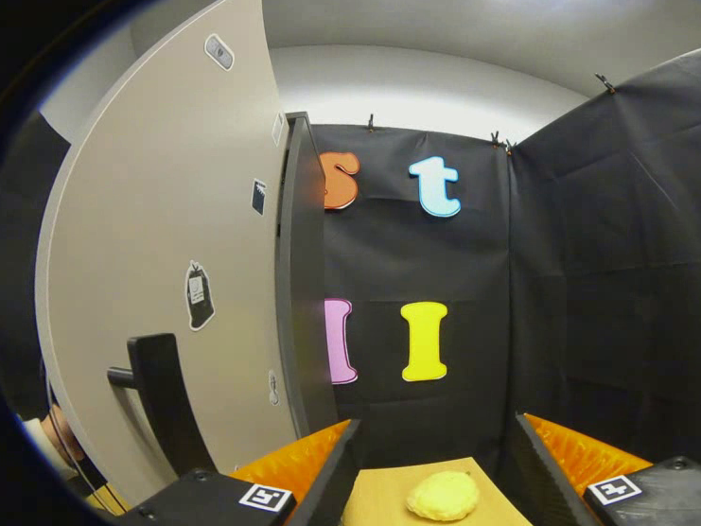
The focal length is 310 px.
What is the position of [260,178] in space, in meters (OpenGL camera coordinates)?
(-0.101, 0.101, -0.306)

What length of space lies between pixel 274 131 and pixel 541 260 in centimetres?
73.3

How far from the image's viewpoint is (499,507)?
1.261 ft

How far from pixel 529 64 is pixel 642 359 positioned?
162.9 centimetres

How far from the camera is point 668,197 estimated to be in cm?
31.9

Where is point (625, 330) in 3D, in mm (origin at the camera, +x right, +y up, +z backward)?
(541, -150, -405)

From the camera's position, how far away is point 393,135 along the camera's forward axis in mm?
907

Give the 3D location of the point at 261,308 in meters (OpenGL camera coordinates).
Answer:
(-0.094, -0.051, -0.301)

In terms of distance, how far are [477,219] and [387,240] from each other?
29.2 centimetres

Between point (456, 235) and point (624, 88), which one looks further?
point (456, 235)

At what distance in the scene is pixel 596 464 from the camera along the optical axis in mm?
54

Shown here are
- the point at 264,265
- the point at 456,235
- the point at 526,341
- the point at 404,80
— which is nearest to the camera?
the point at 264,265

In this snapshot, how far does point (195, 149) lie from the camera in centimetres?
17.1

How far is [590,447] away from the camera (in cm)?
6.5

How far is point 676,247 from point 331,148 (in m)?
0.94

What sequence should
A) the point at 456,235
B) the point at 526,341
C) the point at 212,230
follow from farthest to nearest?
the point at 456,235 > the point at 526,341 > the point at 212,230

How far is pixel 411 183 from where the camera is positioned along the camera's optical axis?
0.88 m

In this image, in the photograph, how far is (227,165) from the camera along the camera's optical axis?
0.741 feet

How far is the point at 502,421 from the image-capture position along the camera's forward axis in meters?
0.76

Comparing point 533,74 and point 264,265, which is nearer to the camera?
point 264,265

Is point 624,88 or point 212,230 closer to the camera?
point 212,230

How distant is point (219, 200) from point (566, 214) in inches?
29.77

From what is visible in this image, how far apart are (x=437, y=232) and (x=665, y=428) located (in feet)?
2.70
